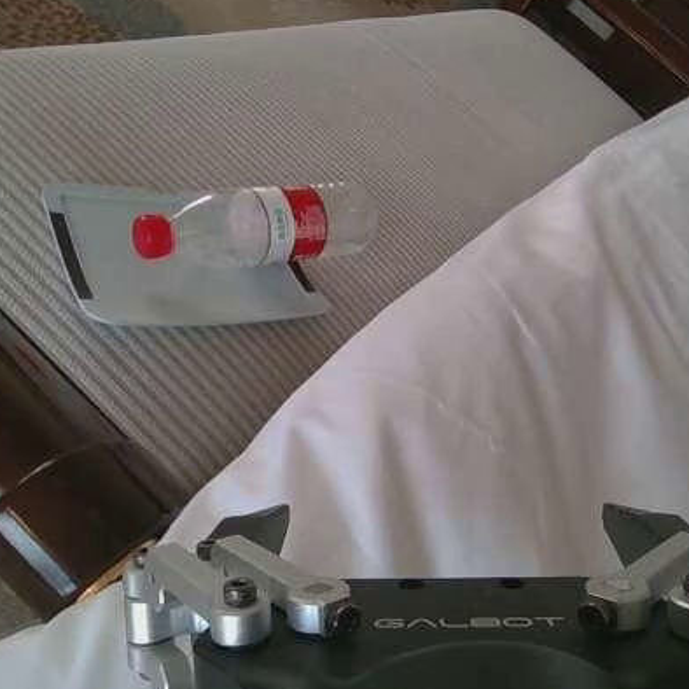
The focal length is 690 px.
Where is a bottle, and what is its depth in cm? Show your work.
Position in the image: (235, 228)
Edges: (252, 188), (257, 264)
Apparent size = √((257 - 252)² + (264 - 188)²) = 76 px
Real size ≈ 6.1 cm
Distance from the camera = focal length · real size / apparent size = 690 · 6.1 / 76 = 55.4 cm
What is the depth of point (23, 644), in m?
0.206
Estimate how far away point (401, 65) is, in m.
1.003
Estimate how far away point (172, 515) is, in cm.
27.8
